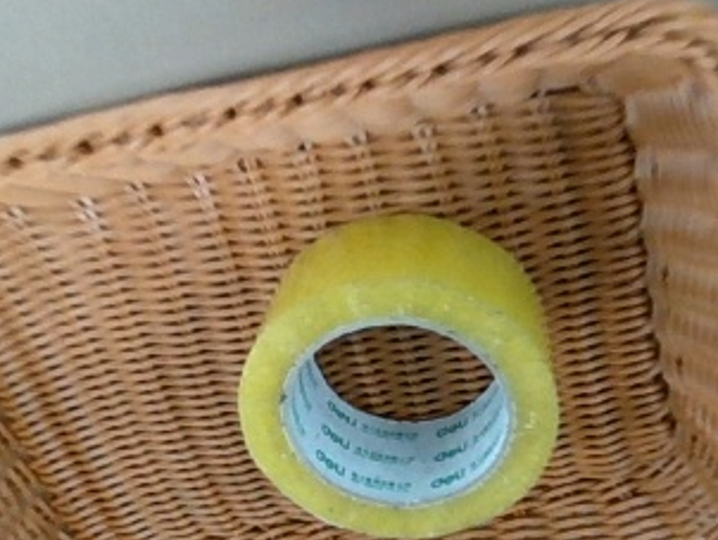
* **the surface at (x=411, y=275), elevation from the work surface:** 5.9 cm
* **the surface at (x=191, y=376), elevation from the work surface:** 0.0 cm
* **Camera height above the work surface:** 31.6 cm
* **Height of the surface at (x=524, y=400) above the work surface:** 6.9 cm
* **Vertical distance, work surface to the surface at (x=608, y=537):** 2.8 cm
